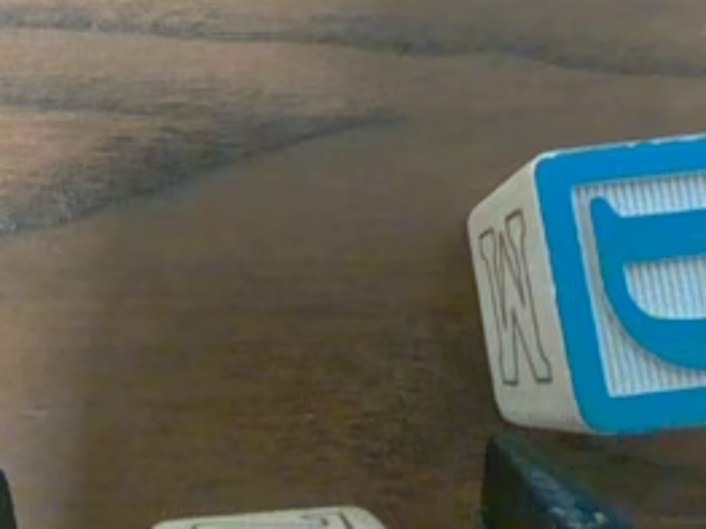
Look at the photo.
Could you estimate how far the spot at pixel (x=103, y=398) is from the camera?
119 millimetres

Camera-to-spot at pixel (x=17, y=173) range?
122 millimetres

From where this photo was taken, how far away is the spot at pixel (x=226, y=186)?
126 millimetres

